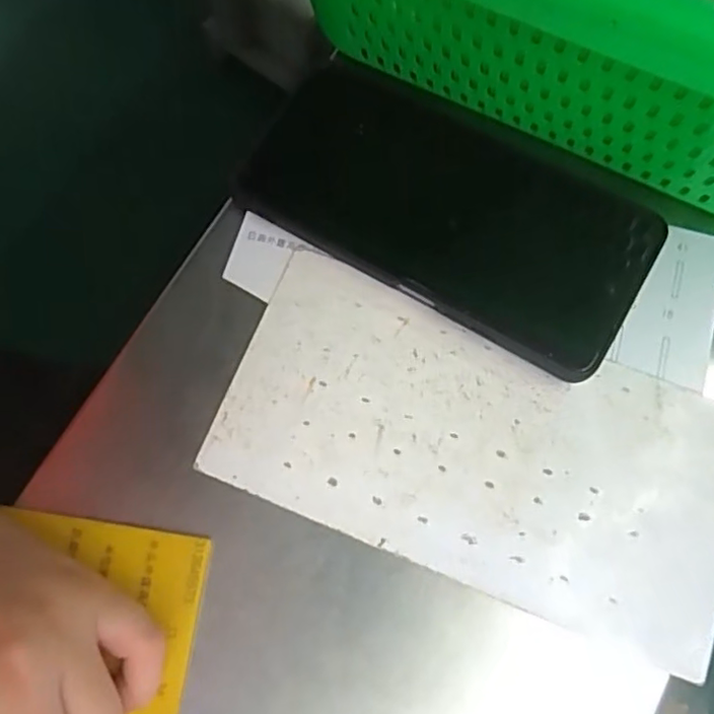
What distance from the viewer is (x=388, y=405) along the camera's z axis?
0.240 m

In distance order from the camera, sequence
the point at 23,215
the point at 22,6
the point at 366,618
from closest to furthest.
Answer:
the point at 366,618 → the point at 22,6 → the point at 23,215

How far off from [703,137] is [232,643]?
0.237 meters

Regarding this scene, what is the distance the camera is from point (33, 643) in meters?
0.180

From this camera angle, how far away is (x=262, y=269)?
0.260 meters

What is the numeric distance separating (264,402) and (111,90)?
5.423 feet

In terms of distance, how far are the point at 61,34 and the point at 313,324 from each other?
166.4 cm

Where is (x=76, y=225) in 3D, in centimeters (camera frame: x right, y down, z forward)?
(-84.7, -39.7, 188.2)

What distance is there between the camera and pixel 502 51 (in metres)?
0.215

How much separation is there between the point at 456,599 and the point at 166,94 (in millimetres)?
1636

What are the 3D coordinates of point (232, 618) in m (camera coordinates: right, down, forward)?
(-0.045, 0.094, 0.225)

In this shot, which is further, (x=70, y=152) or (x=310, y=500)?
(x=70, y=152)

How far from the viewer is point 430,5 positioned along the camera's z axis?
8.32 inches

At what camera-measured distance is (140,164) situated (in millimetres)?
1764

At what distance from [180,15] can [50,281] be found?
941 millimetres

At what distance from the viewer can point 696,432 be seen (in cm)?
23.4

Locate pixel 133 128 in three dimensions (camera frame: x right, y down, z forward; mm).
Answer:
(-604, -618, 1684)

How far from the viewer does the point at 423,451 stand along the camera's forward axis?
235mm

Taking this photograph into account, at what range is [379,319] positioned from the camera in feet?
0.820

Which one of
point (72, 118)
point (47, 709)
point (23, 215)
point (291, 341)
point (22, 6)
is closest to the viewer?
point (47, 709)

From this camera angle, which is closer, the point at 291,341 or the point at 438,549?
the point at 438,549

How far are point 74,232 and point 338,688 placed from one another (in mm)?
1939

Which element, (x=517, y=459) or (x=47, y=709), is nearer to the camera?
(x=47, y=709)
